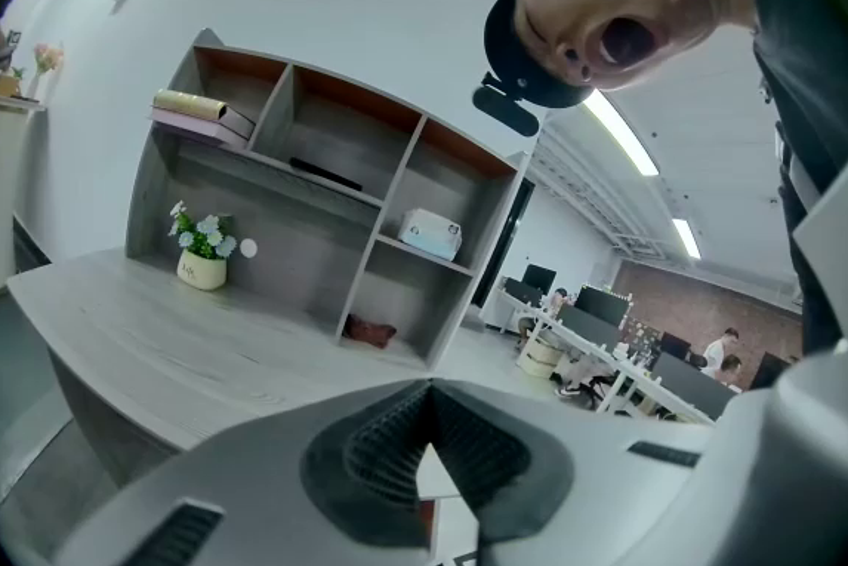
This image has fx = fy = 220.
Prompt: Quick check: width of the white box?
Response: My estimate is 0.095 m.

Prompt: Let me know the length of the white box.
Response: About 0.143 m, I think.

